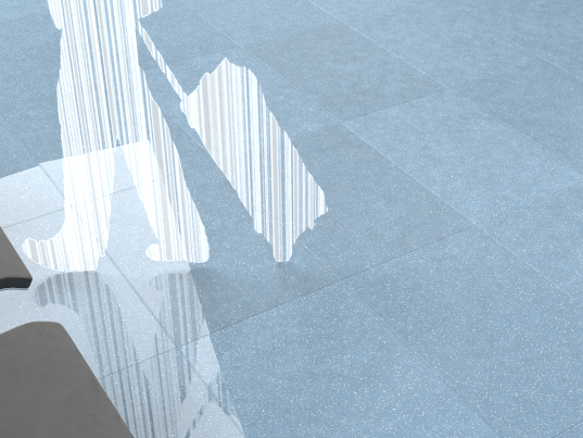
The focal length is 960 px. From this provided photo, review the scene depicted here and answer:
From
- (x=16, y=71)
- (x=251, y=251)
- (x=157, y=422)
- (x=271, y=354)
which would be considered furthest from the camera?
(x=16, y=71)

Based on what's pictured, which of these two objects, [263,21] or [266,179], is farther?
[263,21]

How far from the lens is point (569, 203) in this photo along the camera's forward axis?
2.97 meters

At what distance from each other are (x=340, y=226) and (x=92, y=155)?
777mm

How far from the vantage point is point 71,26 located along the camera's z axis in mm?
2308

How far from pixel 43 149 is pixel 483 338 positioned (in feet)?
5.36

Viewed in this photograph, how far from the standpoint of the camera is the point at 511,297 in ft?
8.55

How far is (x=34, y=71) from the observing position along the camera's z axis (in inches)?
147

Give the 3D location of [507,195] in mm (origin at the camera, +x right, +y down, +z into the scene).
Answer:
(685, -75, 3014)

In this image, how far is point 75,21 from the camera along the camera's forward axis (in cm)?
230

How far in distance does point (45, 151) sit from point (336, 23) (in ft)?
4.77

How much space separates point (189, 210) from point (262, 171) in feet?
0.76

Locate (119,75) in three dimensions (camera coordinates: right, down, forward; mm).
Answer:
(-421, -353, 2389)

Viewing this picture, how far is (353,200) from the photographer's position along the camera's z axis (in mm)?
2999

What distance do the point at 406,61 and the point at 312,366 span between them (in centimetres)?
176

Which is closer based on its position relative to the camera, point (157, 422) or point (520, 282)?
point (157, 422)

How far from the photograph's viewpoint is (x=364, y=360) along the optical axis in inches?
95.1

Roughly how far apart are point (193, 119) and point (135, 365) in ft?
2.07

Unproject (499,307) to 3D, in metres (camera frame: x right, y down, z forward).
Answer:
(0.56, 0.24, 2.57)

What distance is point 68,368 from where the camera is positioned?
1.83m

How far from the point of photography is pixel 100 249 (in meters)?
2.69

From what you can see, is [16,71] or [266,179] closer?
[266,179]

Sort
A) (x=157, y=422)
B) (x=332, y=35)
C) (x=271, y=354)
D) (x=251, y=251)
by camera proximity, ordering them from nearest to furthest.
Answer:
(x=157, y=422), (x=271, y=354), (x=251, y=251), (x=332, y=35)
